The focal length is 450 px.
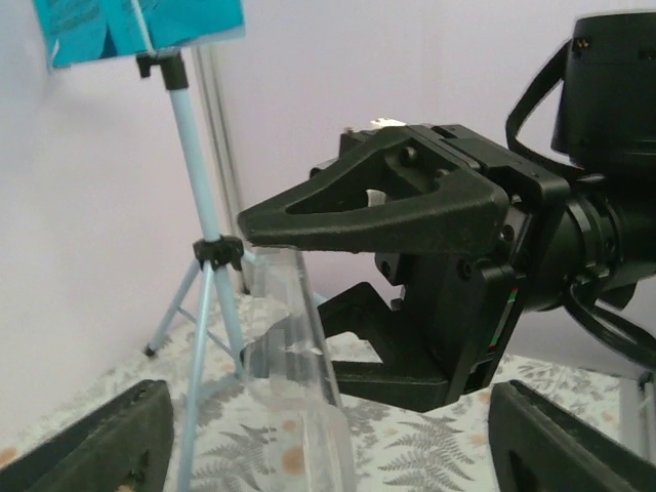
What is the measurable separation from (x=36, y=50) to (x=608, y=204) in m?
0.671

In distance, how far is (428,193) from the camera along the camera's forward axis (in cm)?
15.4

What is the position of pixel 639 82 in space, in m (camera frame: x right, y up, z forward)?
(0.121, 0.063, 0.171)

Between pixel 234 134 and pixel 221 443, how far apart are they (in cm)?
53.9

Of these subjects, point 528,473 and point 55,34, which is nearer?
point 528,473

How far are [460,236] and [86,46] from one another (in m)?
0.470

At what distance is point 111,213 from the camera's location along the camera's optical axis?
68.9cm

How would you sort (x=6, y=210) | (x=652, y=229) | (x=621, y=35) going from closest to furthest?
(x=621, y=35) < (x=652, y=229) < (x=6, y=210)

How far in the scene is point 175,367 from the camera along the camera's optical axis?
71.1 cm

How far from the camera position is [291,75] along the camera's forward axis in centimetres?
72.9

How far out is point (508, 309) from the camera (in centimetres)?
16.1

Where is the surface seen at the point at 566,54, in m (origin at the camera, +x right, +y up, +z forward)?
(0.107, 0.086, 0.198)

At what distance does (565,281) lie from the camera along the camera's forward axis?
17.7 centimetres

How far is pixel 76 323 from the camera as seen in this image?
26.08 inches

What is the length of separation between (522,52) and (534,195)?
19.89 inches

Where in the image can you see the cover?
[297,349]

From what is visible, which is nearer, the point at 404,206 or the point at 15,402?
the point at 404,206

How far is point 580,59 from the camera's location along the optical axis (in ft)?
0.605
